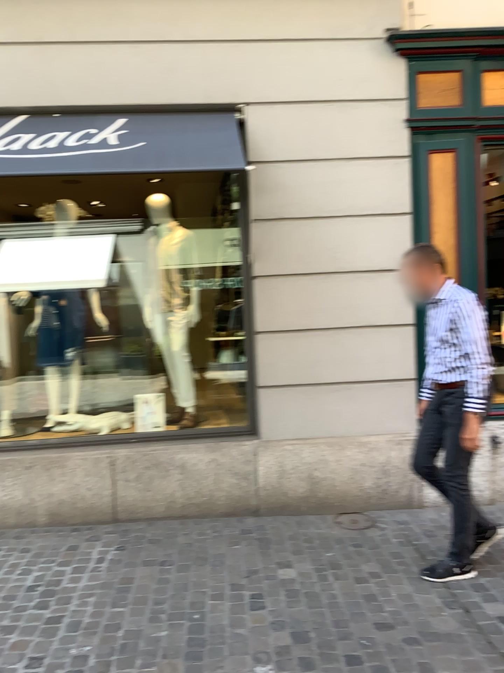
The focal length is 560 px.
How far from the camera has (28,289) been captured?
4.58m

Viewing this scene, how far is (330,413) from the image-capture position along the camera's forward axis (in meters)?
4.16

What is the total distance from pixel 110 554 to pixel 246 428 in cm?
128

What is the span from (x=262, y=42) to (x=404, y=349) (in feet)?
7.96

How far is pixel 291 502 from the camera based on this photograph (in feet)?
13.6

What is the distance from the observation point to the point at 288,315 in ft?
13.4

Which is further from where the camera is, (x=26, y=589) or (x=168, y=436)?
(x=168, y=436)

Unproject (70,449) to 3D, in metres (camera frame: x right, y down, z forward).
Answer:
(-1.31, 0.83, 4.03)

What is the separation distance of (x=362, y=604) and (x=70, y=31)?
4039 mm

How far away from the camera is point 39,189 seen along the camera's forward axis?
480 cm

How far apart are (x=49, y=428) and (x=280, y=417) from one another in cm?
185

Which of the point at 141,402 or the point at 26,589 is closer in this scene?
the point at 26,589

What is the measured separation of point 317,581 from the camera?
10.3 feet

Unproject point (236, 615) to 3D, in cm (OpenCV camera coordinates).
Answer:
(-9, 142, 284)

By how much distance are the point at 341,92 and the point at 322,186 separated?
0.69 meters

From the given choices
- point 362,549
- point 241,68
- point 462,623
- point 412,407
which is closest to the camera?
point 462,623

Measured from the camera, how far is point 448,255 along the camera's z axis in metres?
4.15

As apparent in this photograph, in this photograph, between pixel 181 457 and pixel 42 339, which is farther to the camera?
pixel 42 339

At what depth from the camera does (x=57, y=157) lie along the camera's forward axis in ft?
11.2

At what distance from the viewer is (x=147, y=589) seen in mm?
3098

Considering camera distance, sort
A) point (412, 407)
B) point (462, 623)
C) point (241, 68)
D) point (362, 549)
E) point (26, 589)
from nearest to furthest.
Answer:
point (462, 623), point (26, 589), point (362, 549), point (241, 68), point (412, 407)

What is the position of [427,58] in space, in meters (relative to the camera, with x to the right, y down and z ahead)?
(1.26, -1.98, 4.03)

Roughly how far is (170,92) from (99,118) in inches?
20.8
